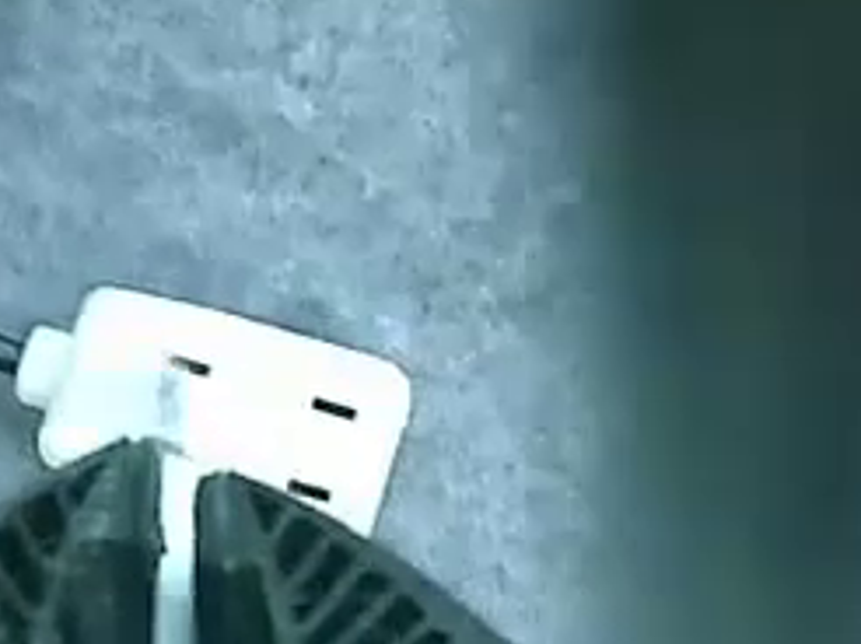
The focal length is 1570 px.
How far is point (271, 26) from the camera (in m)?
0.249
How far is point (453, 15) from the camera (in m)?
0.246
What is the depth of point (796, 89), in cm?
23.9
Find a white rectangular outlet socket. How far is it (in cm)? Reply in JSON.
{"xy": [302, 414], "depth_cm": 22.2}
